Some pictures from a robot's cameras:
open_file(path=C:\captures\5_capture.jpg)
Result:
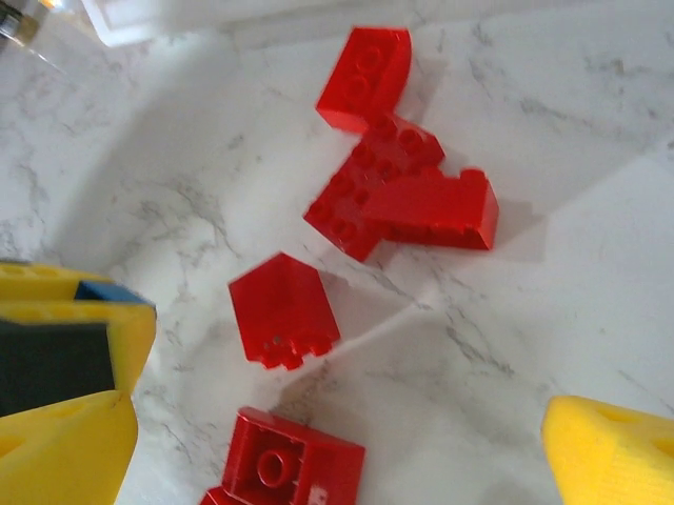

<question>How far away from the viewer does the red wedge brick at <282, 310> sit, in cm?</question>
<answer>17.2 centimetres</answer>
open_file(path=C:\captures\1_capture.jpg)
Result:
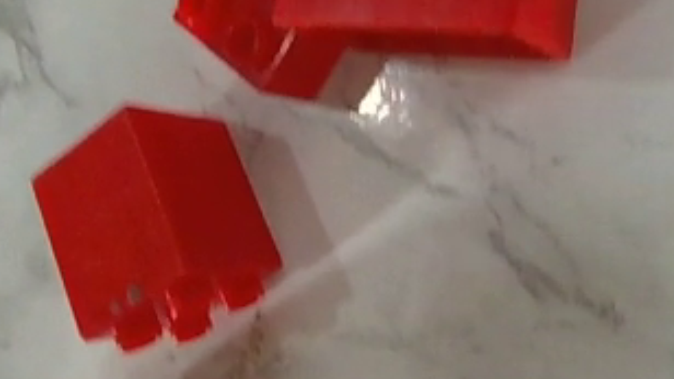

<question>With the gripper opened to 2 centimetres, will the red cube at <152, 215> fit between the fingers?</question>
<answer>Nope</answer>
